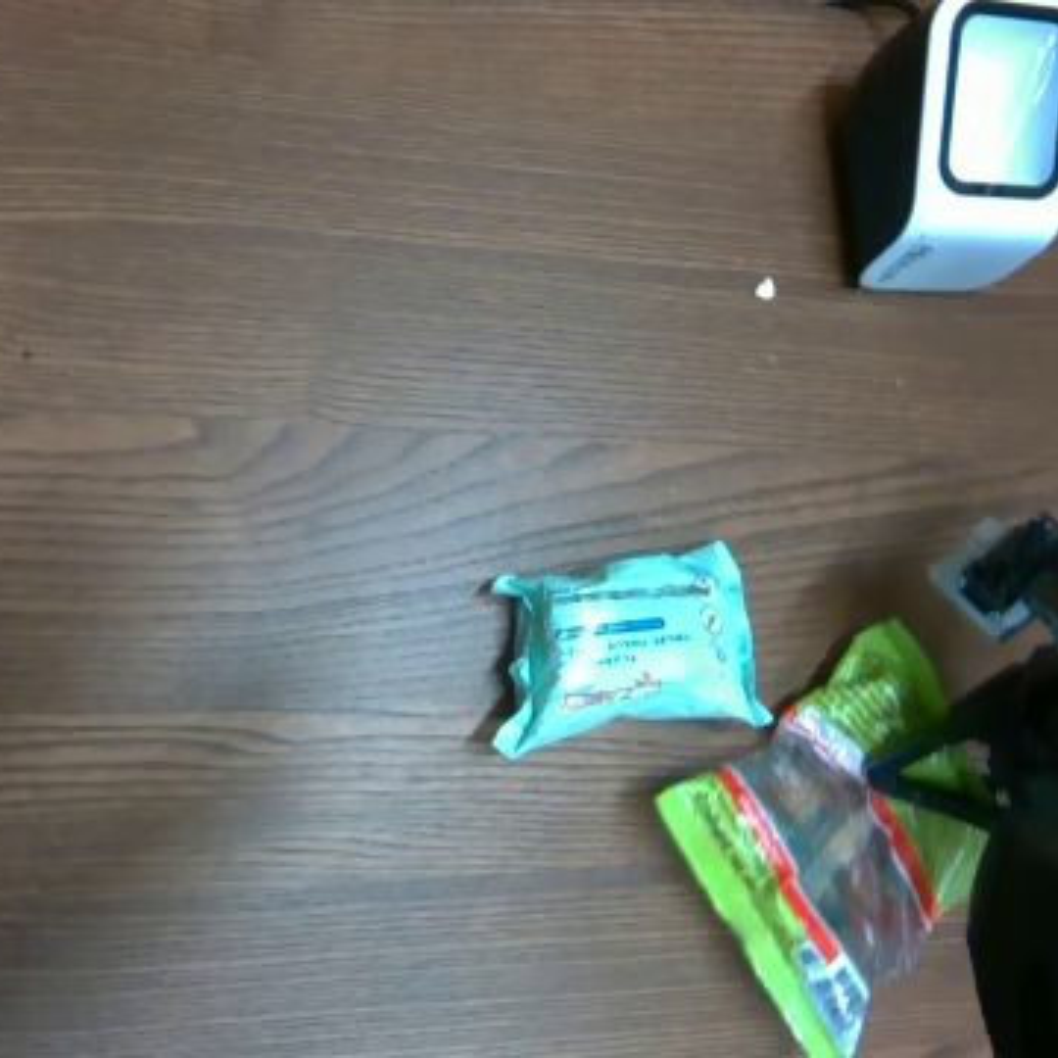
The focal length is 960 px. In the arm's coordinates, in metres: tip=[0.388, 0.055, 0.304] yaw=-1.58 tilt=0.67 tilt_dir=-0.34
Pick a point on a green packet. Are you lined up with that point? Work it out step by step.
Green packet: at (833, 868)
Going straight down, the gripper lands at: (261, 737)
Gap right in the image ~ 0.248 m
Gap up in the image ~ -0.055 m
Image right, in the arm's axes = (cos(yaw), sin(yaw)) = (cos(-1.58), sin(-1.58)) = (-0.009, -1.000)
Image up, in the arm's axes = (-sin(yaw), cos(yaw)) = (1.000, -0.009)
Move = gap right * image right + gap up * image up = 0.248 * (-0.009, -1.000) + (-0.055) * (1.000, -0.009) = (-0.057, -0.248) m
Goal = tip + move = (0.388, 0.055) + (-0.057, -0.248) = (0.331, -0.193) m
Distance to move = sqrt((-0.057)**2 + (-0.248)**2) = 0.254 m
Lined up (within 0.02 m)? 0.254 >= 0.02, so no
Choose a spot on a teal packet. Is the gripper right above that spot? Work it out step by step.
Teal packet: at (636, 648)
Going straight down, the gripper lands at: (261, 737)
Gap right in the image ~ 0.146 m
Gap up in the image ~ 0.039 m
Image right, in the arm's axes = (cos(yaw), sin(yaw)) = (cos(-1.58), sin(-1.58)) = (-0.009, -1.000)
Image up, in the arm's axes = (-sin(yaw), cos(yaw)) = (1.000, -0.009)
Move = gap right * image right + gap up * image up = 0.146 * (-0.009, -1.000) + 0.039 * (1.000, -0.009) = (0.038, -0.146) m
Goal = tip + move = (0.388, 0.055) + (0.038, -0.146) = (0.426, -0.091) m
Distance to move = sqrt(0.038**2 + (-0.146)**2) = 0.151 m
Lined up (within 0.02 m)? 0.151 >= 0.02, so no
